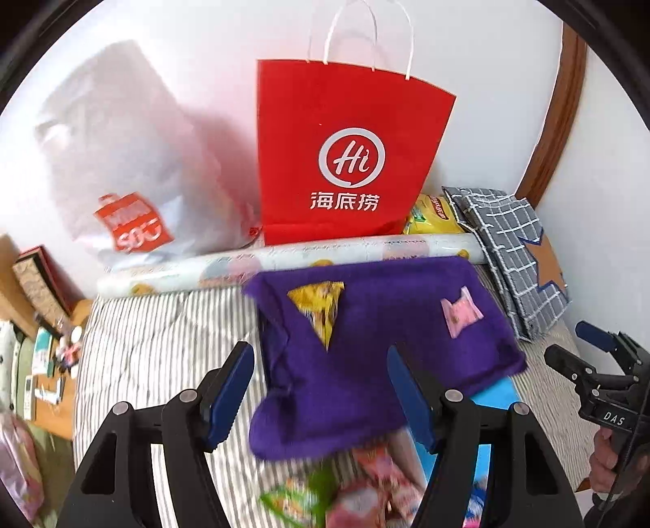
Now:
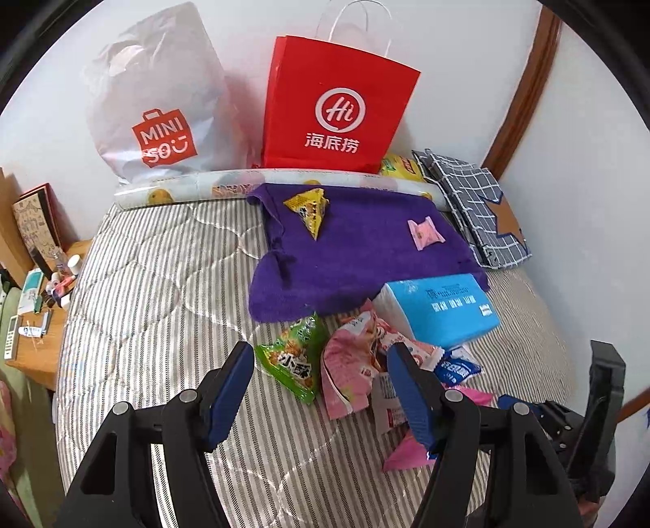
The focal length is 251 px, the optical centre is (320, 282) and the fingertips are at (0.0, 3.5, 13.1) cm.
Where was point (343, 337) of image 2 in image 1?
[347, 519]
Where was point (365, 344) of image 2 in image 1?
[373, 518]
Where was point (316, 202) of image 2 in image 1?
[325, 308]
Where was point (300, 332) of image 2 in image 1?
[303, 502]
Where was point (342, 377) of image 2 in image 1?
out of view
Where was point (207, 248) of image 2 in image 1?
[201, 364]
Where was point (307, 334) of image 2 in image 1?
[310, 508]
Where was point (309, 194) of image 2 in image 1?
[315, 298]
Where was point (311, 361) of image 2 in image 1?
[316, 520]
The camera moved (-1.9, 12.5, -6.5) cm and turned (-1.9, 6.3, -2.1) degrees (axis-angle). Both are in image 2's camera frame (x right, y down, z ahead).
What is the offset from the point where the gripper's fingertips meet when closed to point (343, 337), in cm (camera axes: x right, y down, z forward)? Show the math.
Same point in image 1: (347, 519)
Lens distortion: too large to triangulate
Estimated depth ~ 19.5 cm
Right of the camera = (x - centre x) * depth / focal length = (343 - 320) * 19.5 / 251 = 1.8 cm
Down from the camera = (y - centre y) * depth / focal length = (337 - 282) * 19.5 / 251 = 4.3 cm
From the fingertips = (right, down, depth) - fingertips = (1.8, 4.3, 19.5) - (0.0, 3.5, 13.1) = (1.8, 0.8, 6.4) cm
Between the fingers? no
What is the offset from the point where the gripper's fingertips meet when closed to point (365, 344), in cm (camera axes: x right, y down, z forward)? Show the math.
Same point in image 1: (373, 518)
Lens distortion: too large to triangulate
Estimated depth ~ 19.4 cm
Right of the camera ~ 3.6 cm
Down from the camera ~ 4.9 cm
From the fingertips = (right, down, depth) - fingertips = (3.6, 4.9, 19.4) - (0.0, 3.5, 13.1) = (3.6, 1.4, 6.3) cm
Between the fingers? no
